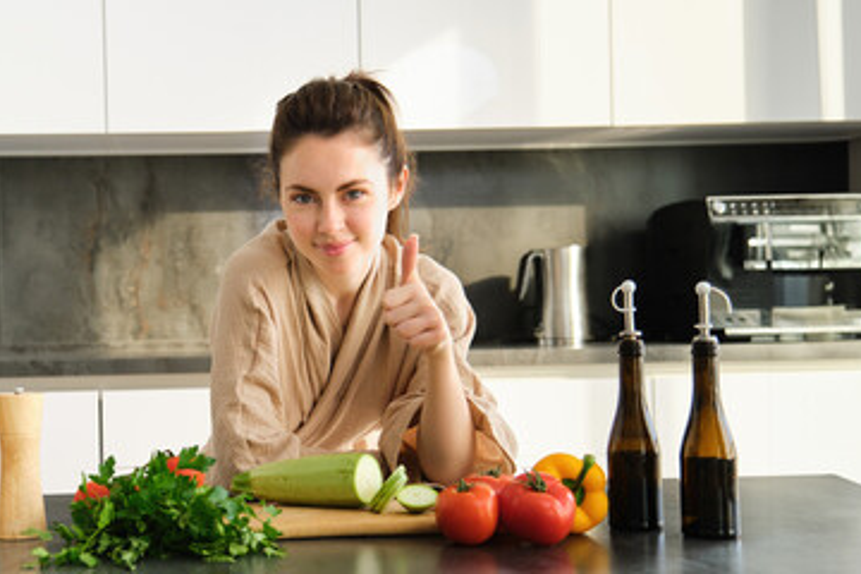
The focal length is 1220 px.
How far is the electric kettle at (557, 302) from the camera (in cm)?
338.9
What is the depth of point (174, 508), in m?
1.239
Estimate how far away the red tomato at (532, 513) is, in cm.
128.3
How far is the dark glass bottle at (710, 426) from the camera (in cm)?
131.8
